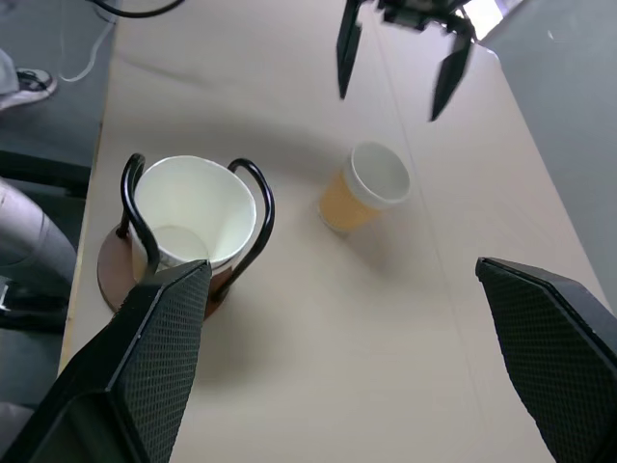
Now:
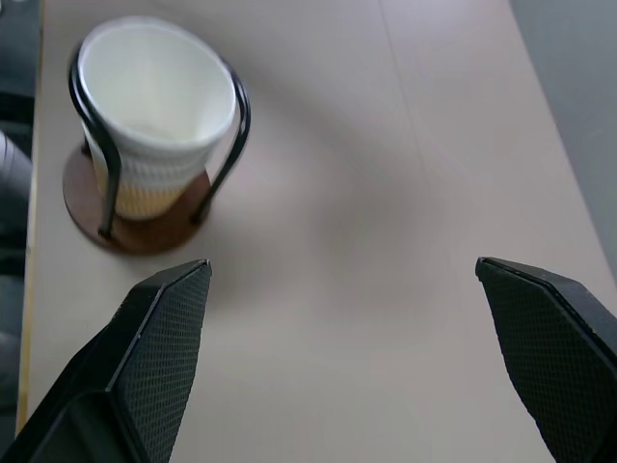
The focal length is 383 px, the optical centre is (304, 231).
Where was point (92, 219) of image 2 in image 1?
[121, 296]
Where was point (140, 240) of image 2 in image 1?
hidden
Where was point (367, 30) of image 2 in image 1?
[382, 117]
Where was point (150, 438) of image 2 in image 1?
on the gripper
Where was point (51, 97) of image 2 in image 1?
[95, 183]
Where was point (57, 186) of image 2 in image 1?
[92, 266]
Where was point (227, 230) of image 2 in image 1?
[245, 309]
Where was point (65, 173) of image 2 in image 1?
[100, 253]
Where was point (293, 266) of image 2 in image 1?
[308, 346]
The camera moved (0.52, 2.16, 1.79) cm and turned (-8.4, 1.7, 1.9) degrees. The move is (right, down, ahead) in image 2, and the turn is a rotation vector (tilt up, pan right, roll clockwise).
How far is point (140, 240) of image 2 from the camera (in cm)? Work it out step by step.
In image 1: hidden, so can't triangulate
Depth ≈ 28.1 cm
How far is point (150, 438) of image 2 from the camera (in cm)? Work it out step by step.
In image 1: it moves with the camera, so can't triangulate
Depth ≈ 6.4 cm
